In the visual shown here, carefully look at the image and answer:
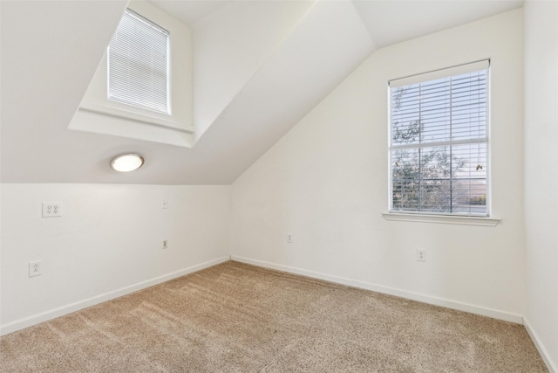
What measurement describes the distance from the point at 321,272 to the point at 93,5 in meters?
3.06

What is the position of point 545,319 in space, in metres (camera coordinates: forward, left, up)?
(1.84, -1.72, -0.86)

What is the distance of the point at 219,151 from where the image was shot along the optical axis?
3.19 metres

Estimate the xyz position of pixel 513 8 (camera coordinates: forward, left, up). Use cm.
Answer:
(229, -189, 143)

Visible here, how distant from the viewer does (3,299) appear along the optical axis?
2.11 metres

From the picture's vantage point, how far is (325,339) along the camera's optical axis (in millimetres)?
2080

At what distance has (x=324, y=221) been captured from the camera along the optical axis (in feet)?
10.8

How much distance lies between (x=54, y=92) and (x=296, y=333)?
2.26 m

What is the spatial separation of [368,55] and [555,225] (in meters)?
2.16

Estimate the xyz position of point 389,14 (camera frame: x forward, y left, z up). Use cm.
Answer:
(238, -92, 144)

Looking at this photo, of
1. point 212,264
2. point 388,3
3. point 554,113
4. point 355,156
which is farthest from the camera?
point 212,264

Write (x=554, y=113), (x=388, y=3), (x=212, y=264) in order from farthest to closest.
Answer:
(x=212, y=264) → (x=388, y=3) → (x=554, y=113)

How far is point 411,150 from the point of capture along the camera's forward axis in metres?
2.83

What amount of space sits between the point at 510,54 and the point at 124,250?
391 cm

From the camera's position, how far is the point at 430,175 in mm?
2730

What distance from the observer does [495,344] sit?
2010mm

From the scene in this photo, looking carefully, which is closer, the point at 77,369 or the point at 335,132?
the point at 77,369

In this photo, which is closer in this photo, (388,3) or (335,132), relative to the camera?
(388,3)

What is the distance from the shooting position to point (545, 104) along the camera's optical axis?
5.99 ft

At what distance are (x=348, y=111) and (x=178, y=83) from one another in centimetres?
180

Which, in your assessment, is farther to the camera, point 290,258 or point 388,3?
point 290,258

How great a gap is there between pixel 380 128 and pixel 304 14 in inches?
53.6

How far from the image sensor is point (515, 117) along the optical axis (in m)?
2.31
